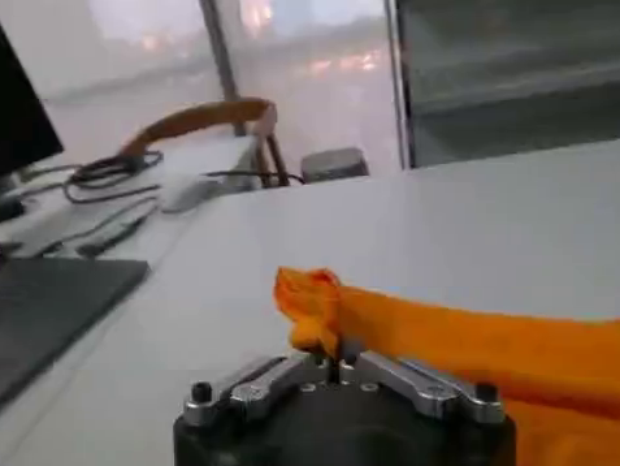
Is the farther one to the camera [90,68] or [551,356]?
[90,68]

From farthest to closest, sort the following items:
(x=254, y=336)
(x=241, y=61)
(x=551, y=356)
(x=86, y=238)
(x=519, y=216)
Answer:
(x=241, y=61)
(x=86, y=238)
(x=519, y=216)
(x=254, y=336)
(x=551, y=356)

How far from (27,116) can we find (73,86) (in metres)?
1.453

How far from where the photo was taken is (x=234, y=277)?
45.0 cm

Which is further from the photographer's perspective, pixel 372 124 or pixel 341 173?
pixel 372 124

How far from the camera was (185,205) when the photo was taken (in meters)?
0.657

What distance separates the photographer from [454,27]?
1.453m

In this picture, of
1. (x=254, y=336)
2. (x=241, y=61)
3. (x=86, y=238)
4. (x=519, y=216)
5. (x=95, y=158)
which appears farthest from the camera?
(x=95, y=158)

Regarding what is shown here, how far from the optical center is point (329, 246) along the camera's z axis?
0.471m

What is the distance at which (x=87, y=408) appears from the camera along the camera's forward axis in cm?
32.0

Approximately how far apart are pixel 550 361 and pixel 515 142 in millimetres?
1512

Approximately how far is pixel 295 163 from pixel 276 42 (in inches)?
20.43

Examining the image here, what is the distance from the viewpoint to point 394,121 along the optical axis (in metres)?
1.829

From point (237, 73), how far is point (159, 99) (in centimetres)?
40.2

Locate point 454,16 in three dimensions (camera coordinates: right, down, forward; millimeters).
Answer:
(480, -720, 1437)

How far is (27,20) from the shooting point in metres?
1.864

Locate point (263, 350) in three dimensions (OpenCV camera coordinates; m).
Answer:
(-0.038, 0.094, 0.341)

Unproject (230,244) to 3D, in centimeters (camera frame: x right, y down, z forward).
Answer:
(-9.7, 1.4, 52.5)

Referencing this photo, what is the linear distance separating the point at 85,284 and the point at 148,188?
0.959 feet

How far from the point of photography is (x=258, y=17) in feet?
5.700

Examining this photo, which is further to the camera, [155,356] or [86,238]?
[86,238]

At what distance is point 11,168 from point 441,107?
1047 mm

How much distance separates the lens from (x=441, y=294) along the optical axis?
0.361m
